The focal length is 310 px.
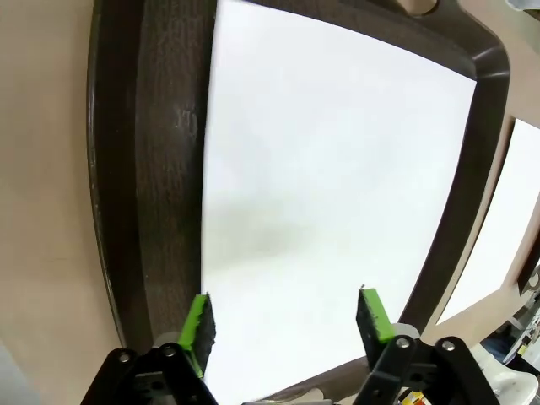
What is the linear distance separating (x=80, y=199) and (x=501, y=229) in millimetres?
469

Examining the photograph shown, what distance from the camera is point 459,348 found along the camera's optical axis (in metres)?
0.08

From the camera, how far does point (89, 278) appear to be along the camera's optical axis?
15.8cm

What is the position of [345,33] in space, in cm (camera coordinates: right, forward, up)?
(4.3, 14.6, 9.5)

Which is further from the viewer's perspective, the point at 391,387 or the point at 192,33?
the point at 192,33

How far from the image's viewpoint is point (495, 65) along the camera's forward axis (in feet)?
0.59

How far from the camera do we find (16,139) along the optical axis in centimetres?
11.2

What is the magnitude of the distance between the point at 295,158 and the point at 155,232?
3.43 inches

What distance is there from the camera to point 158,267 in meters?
0.17

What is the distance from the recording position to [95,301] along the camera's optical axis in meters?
0.17

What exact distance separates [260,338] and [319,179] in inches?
5.15

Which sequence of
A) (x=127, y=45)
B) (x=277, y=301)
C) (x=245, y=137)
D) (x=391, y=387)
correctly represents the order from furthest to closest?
(x=277, y=301) → (x=245, y=137) → (x=127, y=45) → (x=391, y=387)

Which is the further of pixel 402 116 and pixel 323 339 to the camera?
pixel 323 339

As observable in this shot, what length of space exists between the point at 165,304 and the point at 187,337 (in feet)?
0.27

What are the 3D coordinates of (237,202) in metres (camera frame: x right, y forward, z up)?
(-0.017, 0.166, 0.002)

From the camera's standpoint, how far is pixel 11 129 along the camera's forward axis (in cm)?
10.9

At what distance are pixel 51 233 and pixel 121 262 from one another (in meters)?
0.04

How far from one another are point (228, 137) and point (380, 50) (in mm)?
106

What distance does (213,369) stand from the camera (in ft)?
0.71

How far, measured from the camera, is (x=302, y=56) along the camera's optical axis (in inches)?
5.68

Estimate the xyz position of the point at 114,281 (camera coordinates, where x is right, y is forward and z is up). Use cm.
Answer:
(-8.0, 14.2, -3.9)

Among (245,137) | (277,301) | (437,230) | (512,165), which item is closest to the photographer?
(245,137)

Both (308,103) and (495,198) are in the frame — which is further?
(495,198)
